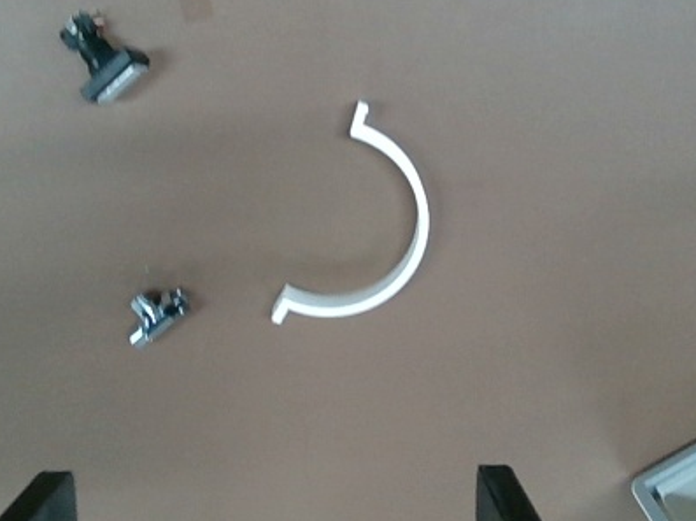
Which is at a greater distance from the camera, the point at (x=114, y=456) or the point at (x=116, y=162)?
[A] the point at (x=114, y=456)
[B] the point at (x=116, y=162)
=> [A]
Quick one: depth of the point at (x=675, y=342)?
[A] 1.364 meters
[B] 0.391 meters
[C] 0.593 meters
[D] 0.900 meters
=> [C]
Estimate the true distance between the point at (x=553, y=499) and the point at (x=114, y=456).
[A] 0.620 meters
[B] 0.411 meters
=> [B]
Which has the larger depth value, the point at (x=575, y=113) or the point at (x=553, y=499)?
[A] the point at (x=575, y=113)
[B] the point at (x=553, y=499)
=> [B]
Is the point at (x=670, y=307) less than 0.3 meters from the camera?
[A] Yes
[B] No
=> [B]
